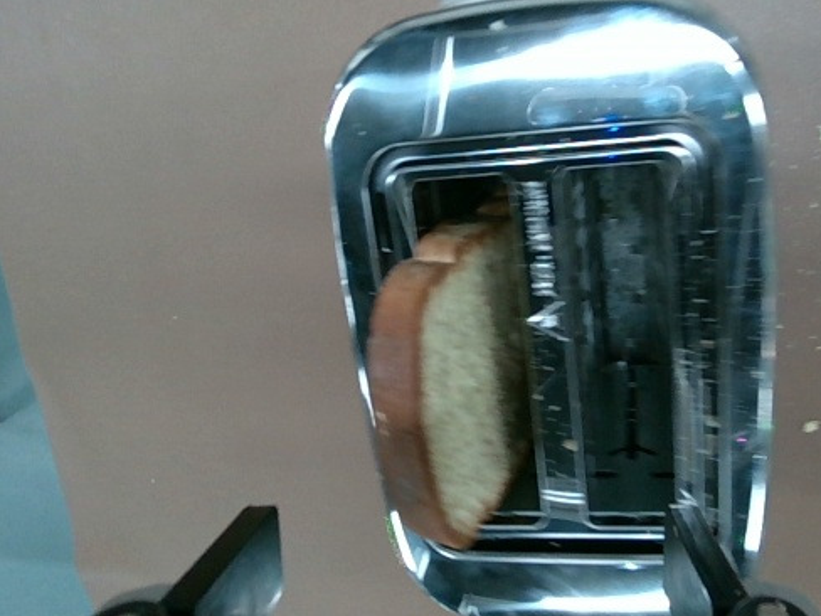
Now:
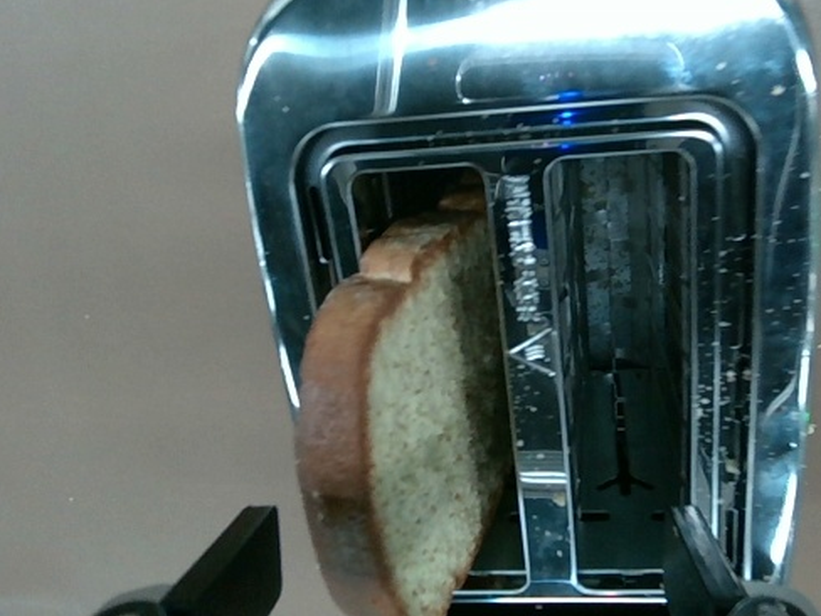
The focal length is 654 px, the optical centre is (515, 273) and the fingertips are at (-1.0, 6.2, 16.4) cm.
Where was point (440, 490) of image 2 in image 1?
[474, 431]
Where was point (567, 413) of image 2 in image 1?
[580, 378]
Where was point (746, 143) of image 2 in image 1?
[708, 156]
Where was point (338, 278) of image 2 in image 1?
[398, 261]
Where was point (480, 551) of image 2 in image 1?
[506, 495]
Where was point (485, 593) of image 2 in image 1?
[509, 528]
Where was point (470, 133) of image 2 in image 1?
[498, 150]
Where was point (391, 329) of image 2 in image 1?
[437, 295]
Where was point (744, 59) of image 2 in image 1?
[704, 93]
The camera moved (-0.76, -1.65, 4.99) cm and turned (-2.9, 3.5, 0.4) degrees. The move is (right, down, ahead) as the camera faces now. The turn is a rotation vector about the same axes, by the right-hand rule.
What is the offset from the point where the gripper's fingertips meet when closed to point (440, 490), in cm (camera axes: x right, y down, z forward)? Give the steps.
In image 1: (474, 431)
Lens distortion: small
Without the rotation = (474, 431) rotated by (2.9, -3.5, -0.4) degrees = (435, 398)
Parallax in y = 398 - 490 = -92 px
Pixels from centre = 398 - 273 = 125 px
Depth = (focal length × move down - pixels from centre × move ahead) / parallax = (654 × (-1.65) - 125 × 4.99) / (-92) = (-1079.1 - 623.75) / (-92) = -1702.85 / (-92) = 18.5 cm
Right of the camera = (x - centre x) × depth / focal length = (440 - 515) × 18.5 / 654 = -2.1 cm
Down from the camera = (y - centre y) × depth / focal length = (490 - 273) × 18.5 / 654 = 6.1 cm
Offset = (right, down, depth) - fingertips = (-2.1, 6.1, 18.5) - (-1.0, 6.2, 16.4) = (-1.1, -0.1, 2.1) cm
Would the fingertips close on that exact spot? no
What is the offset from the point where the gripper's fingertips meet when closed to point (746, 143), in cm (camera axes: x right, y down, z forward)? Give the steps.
In image 1: (708, 156)
Lens distortion: small
Without the rotation = (708, 156) rotated by (2.9, -3.5, -0.4) degrees = (666, 122)
Parallax in x = 666 - 746 = -80 px
Pixels from centre = 666 - 515 = 151 px
Depth = (focal length × move right - pixels from centre × move ahead) / parallax = (654 × (-0.76) - 151 × 4.99) / (-80) = (-497.04 - 753.49) / (-80) = -1250.53 / (-80) = 15.6 cm
Right of the camera = (x - centre x) × depth / focal length = (746 - 515) × 15.6 / 654 = 5.5 cm
Down from the camera = (y - centre y) × depth / focal length = (143 - 273) × 15.6 / 654 = -3.1 cm
Offset = (right, down, depth) - fingertips = (5.5, -3.1, 15.6) - (-1.0, 6.2, 16.4) = (6.5, -9.3, -0.8) cm
Would the fingertips close on that exact spot? no
